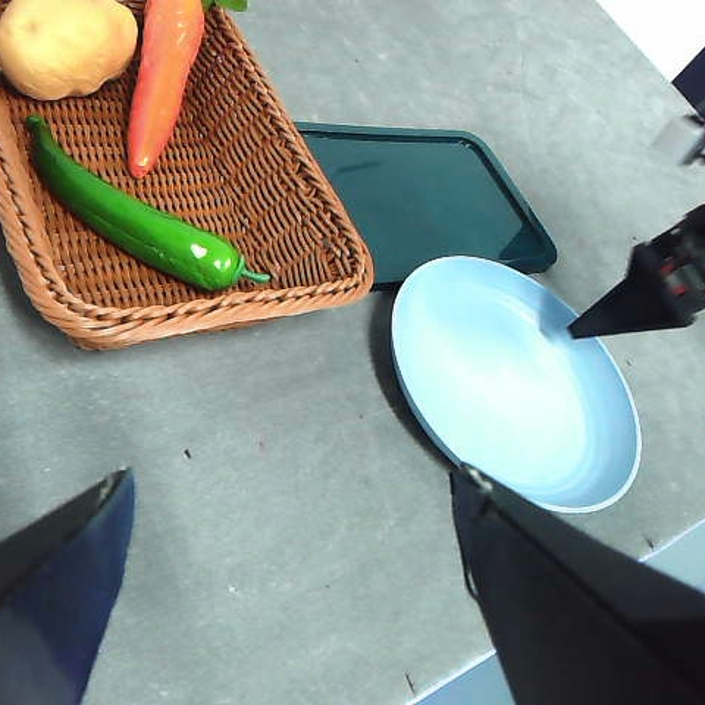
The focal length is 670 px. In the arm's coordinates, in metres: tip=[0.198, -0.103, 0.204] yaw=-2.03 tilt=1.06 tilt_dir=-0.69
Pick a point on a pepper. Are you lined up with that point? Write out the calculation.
Pepper: pixel (131, 221)
Spot straight below the gripper: (120, 687)
Offset right in the picture ≈ -0.037 m
Offset up in the picture ≈ 0.222 m
Picture right, in the arm's axes = (cos(yaw), sin(yaw)) = (cos(-2.03), sin(-2.03)) = (-0.443, -0.896)
Picture up, in the arm's axes = (-sin(yaw), cos(yaw)) = (0.896, -0.443)
Move = offset right * picture right + offset up * picture up = -0.037 * (-0.443, -0.896) + 0.222 * (0.896, -0.443) = (0.215, -0.065) m
New position = tip + move = (0.198, -0.103) + (0.215, -0.065) = (0.413, -0.168) m
Distance to move = sqrt(0.215^2 + (-0.065)^2) = 0.225 m
Lined up (within 0.02 m)? 0.225 >= 0.02, so no
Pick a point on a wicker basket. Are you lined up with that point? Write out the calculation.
Wicker basket: pixel (298, 257)
Spot straight below the gripper: (120, 687)
Offset right in the picture ≈ 0.063 m
Offset up in the picture ≈ 0.234 m
Picture right, in the arm's axes = (cos(yaw), sin(yaw)) = (cos(-2.03), sin(-2.03)) = (-0.443, -0.896)
Picture up, in the arm's axes = (-sin(yaw), cos(yaw)) = (0.896, -0.443)
Move = offset right * picture right + offset up * picture up = 0.063 * (-0.443, -0.896) + 0.234 * (0.896, -0.443) = (0.182, -0.160) m
New position = tip + move = (0.198, -0.103) + (0.182, -0.160) = (0.380, -0.263) m
Distance to move = sqrt(0.182^2 + (-0.160)^2) = 0.242 m
Lined up (within 0.02 m)? 0.242 >= 0.02, so no
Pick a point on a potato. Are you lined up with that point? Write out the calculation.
Potato: pixel (60, 44)
Spot straight below the gripper: (120, 687)
Offset right in the picture ≈ -0.097 m
Offset up in the picture ≈ 0.316 m
Picture right, in the arm's axes = (cos(yaw), sin(yaw)) = (cos(-2.03), sin(-2.03)) = (-0.443, -0.896)
Picture up, in the arm's axes = (-sin(yaw), cos(yaw)) = (0.896, -0.443)
Move = offset right * picture right + offset up * picture up = -0.097 * (-0.443, -0.896) + 0.316 * (0.896, -0.443) = (0.326, -0.053) m
New position = tip + move = (0.198, -0.103) + (0.326, -0.053) = (0.524, -0.156) m
Distance to move = sqrt(0.326^2 + (-0.053)^2) = 0.330 m
Lined up (within 0.02 m)? 0.330 >= 0.02, so no
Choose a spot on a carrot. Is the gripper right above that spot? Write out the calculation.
Carrot: pixel (165, 81)
Spot straight below the gripper: (120, 687)
Offset right in the picture ≈ -0.036 m (as if seen from straight overhead; perspective puts the point's pixel right of the landing spot)
Offset up in the picture ≈ 0.328 m
Picture right, in the arm's axes = (cos(yaw), sin(yaw)) = (cos(-2.03), sin(-2.03)) = (-0.443, -0.896)
Picture up, in the arm's axes = (-sin(yaw), cos(yaw)) = (0.896, -0.443)
Move = offset right * picture right + offset up * picture up = -0.036 * (-0.443, -0.896) + 0.328 * (0.896, -0.443) = (0.310, -0.113) m
New position = tip + move = (0.198, -0.103) + (0.310, -0.113) = (0.508, -0.216) m
Distance to move = sqrt(0.310^2 + (-0.113)^2) = 0.330 m
Lined up (within 0.02 m)? 0.330 >= 0.02, so no
